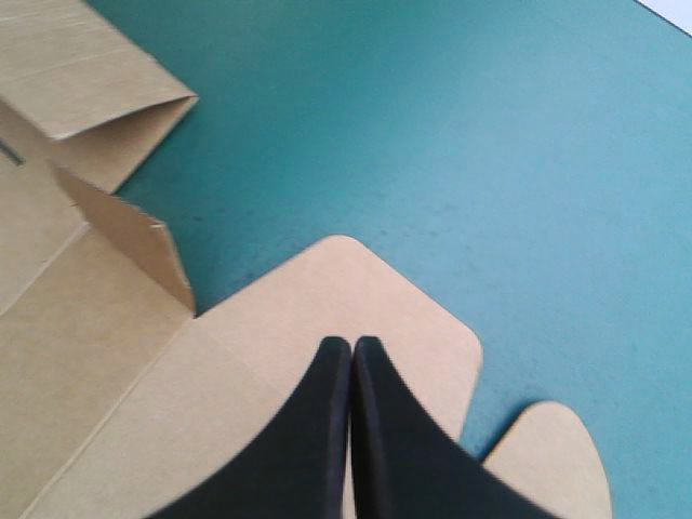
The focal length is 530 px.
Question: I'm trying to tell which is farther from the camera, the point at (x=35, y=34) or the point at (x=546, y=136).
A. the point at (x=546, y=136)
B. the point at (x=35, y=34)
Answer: A.

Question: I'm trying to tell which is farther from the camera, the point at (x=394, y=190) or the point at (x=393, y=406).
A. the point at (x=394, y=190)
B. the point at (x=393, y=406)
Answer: A.

